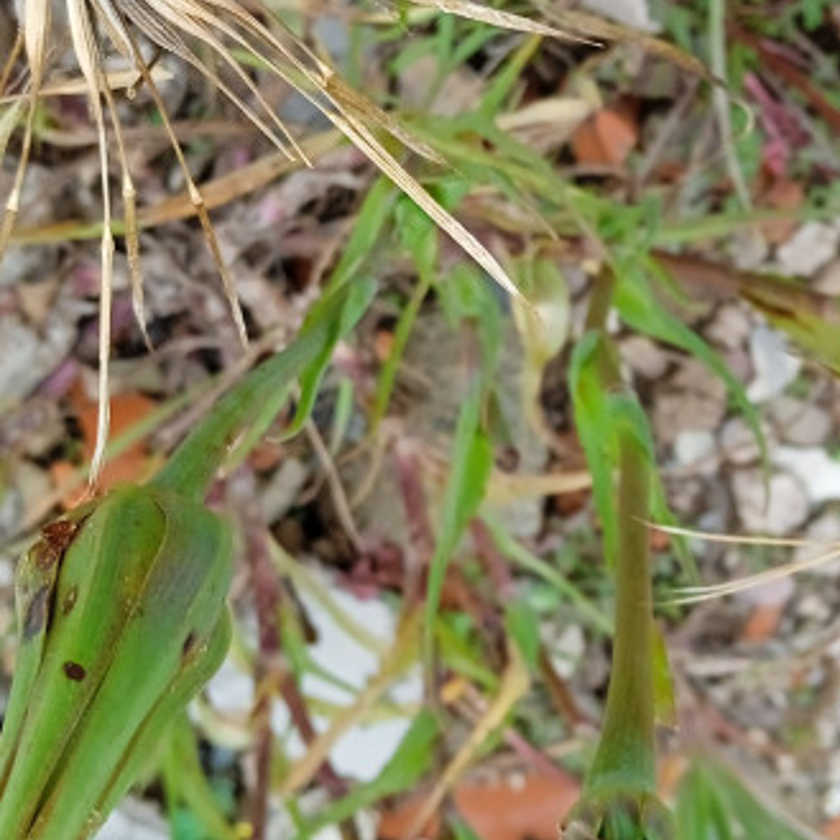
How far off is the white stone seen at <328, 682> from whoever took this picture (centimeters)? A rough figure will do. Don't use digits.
Twenty-five centimetres.
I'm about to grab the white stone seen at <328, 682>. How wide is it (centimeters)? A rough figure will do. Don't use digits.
Three centimetres.
